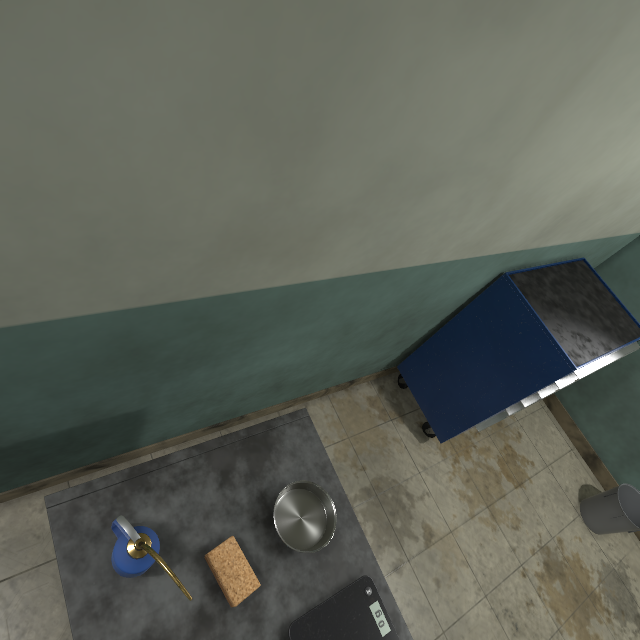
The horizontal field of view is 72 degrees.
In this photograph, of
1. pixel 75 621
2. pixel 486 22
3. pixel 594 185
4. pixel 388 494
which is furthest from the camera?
pixel 388 494

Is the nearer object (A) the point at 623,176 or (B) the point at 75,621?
(B) the point at 75,621

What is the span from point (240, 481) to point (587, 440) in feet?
8.604

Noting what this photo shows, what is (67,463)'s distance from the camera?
4.929 ft

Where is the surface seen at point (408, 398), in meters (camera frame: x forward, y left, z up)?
(2.520, -0.504, -0.447)

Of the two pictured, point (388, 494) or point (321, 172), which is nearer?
point (321, 172)

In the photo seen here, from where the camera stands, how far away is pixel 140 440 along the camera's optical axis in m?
1.634

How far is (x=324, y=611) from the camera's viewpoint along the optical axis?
909 millimetres

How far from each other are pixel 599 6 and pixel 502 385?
1.457 m

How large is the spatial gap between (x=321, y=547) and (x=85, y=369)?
2.195ft

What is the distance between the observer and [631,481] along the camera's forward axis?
2.629m

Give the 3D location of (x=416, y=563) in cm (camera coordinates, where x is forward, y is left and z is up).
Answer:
(200.9, -43.8, -110.5)

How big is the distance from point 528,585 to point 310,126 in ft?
7.953

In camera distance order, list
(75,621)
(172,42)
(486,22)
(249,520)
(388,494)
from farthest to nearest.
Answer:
(388,494), (249,520), (75,621), (486,22), (172,42)

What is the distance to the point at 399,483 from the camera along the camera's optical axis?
219.8cm

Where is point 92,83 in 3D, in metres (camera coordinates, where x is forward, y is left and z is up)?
(0.502, 0.258, 0.268)

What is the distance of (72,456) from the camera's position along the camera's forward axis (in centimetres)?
146.7

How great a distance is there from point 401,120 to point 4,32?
1.890ft

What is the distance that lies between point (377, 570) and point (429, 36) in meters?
1.058

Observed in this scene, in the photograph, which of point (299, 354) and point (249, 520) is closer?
point (249, 520)

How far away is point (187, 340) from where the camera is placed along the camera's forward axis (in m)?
1.129

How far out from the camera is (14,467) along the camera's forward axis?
1.333m

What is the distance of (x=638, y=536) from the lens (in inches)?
104.02
